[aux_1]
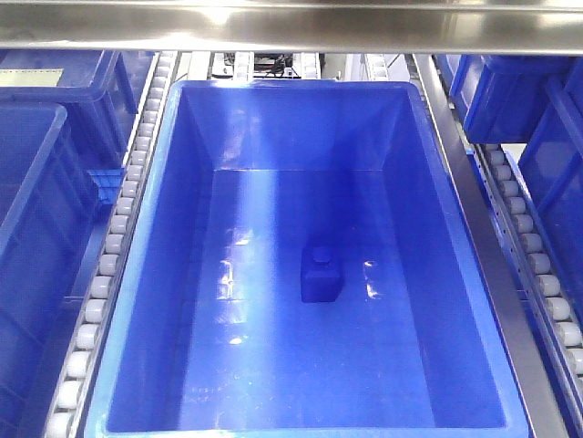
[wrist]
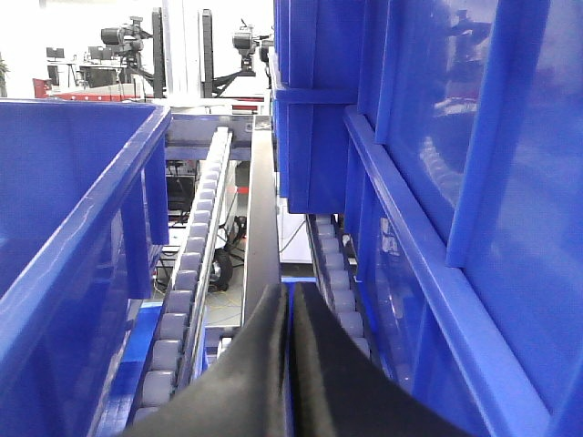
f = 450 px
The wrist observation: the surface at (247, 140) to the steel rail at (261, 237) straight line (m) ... 0.54
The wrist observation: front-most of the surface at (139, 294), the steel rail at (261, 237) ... surface at (139, 294)
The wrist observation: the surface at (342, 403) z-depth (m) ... 0.07
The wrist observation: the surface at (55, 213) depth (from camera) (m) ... 0.54
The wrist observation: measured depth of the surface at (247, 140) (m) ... 1.05
